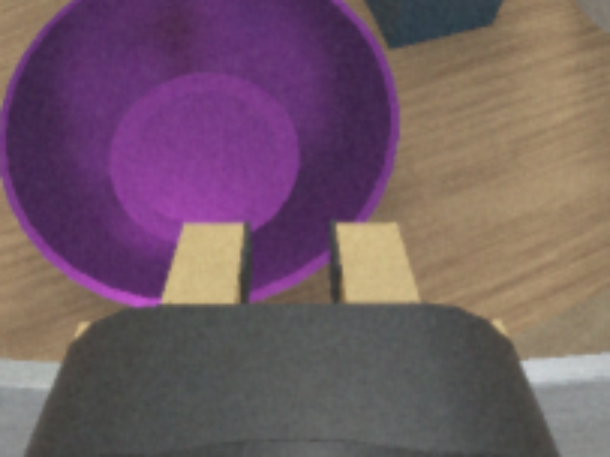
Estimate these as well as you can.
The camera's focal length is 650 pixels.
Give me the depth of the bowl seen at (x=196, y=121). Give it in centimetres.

Around 23.5 centimetres.

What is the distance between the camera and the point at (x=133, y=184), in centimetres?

Depth: 22.6 centimetres.

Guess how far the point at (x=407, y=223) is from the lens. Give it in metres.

I'd say 0.230 metres.

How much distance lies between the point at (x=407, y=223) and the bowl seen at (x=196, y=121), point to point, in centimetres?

I'd say 8.5 centimetres.

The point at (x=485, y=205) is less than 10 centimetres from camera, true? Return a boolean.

false

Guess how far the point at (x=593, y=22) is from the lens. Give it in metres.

Approximately 0.266 metres.

